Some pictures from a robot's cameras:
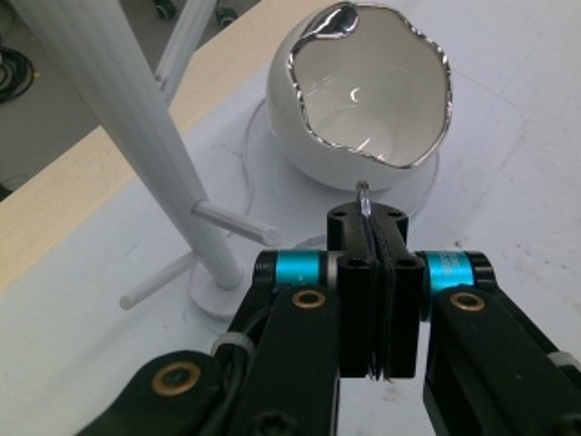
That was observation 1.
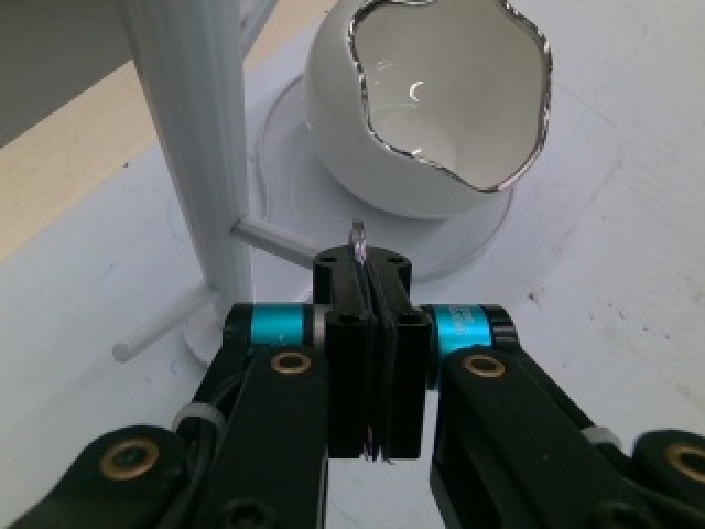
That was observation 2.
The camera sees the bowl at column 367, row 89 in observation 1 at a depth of 32.0 cm.
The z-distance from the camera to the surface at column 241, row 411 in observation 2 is 6.0 cm.
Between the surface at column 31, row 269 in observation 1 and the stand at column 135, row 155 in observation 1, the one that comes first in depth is the stand at column 135, row 155 in observation 1.
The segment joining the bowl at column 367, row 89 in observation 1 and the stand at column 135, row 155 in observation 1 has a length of 23.6 cm.
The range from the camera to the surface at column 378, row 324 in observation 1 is 8.3 cm.
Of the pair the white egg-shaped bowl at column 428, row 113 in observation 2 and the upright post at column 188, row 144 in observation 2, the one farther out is the white egg-shaped bowl.
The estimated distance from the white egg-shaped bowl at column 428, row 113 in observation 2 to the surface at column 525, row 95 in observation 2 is 5.9 cm.
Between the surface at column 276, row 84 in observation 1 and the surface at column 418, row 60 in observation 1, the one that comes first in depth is the surface at column 276, row 84 in observation 1.
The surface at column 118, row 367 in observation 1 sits 27.4 cm from the camera.
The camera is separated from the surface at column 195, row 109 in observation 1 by 38.1 cm.
